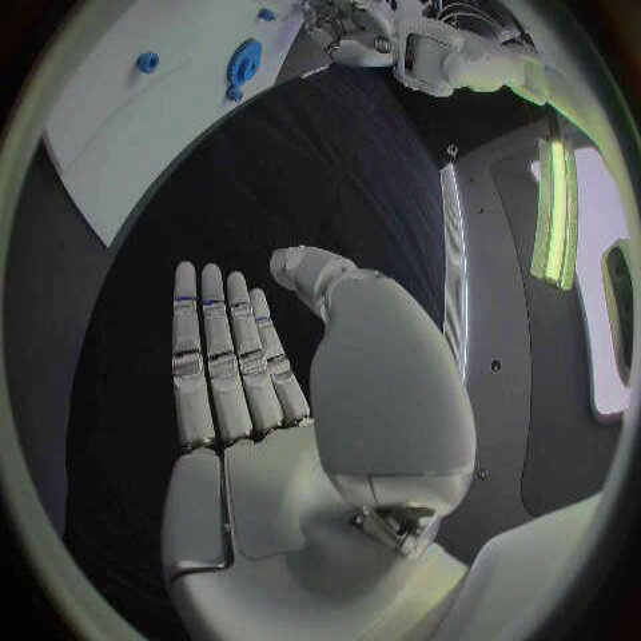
viewer distance to the spot at (391, 146):
1.17m
the spot at (449, 254) distance from viewpoint:
1.45m
the spot at (474, 257) camera depth:
1.25m
direct distance the spot at (474, 257)–the spot at (449, 254):
0.26m
the spot at (417, 156) to the spot at (469, 242) dist:
0.90m
the spot at (469, 242) depth:
1.32m
the spot at (401, 144) camera distance:
1.28m
depth reading for the spot at (417, 156):
1.45m
